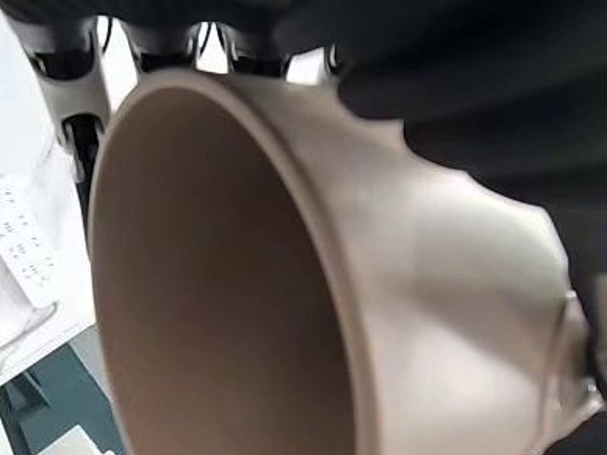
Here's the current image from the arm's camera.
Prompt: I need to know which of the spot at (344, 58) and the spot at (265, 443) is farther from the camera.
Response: The spot at (265, 443) is further away.

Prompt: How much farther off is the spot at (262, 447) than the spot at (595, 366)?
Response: It's 3.2 cm deeper.

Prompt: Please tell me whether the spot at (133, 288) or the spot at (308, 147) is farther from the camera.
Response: the spot at (133, 288)

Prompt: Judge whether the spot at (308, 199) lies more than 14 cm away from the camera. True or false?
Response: False.

